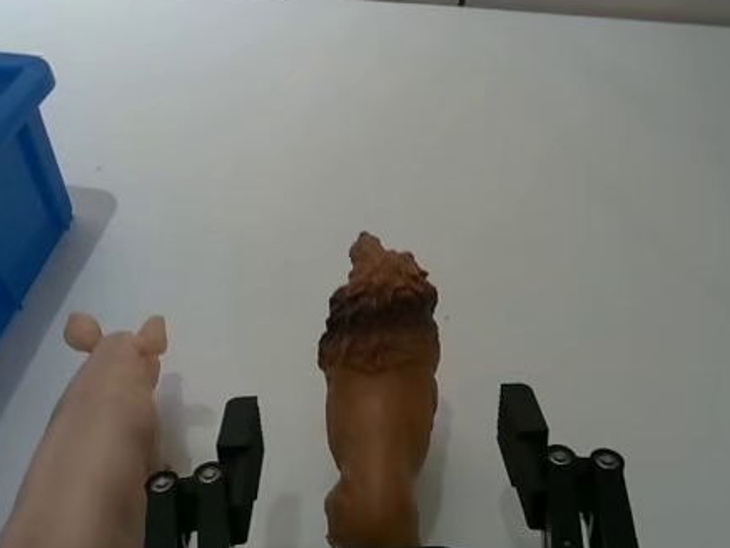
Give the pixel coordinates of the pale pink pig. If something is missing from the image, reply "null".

column 81, row 461

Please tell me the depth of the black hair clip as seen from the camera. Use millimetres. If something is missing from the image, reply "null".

null

